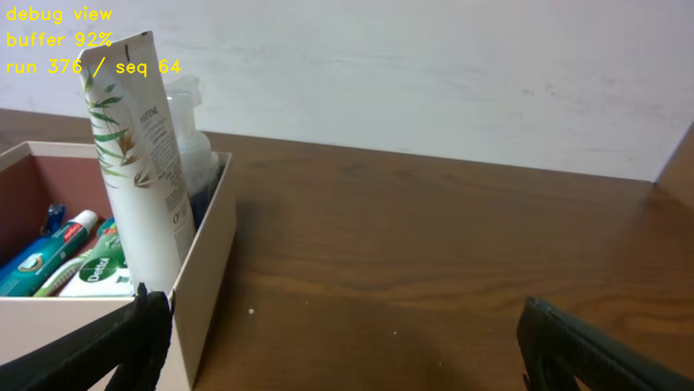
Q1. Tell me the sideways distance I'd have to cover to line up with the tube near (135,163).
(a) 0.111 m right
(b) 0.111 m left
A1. (b) 0.111 m left

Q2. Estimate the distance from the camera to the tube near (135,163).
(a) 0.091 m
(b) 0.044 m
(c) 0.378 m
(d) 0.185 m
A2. (d) 0.185 m

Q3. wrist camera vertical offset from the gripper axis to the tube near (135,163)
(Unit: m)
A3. 0.009 m up

